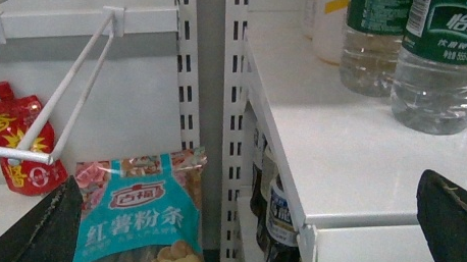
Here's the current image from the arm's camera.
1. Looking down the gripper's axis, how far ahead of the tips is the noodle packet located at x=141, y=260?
Looks like 23.4 cm.
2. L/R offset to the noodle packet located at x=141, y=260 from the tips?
Approximately 8.4 cm left.
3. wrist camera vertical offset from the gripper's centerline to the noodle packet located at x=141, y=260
The noodle packet located at x=141, y=260 is 31.4 cm down.
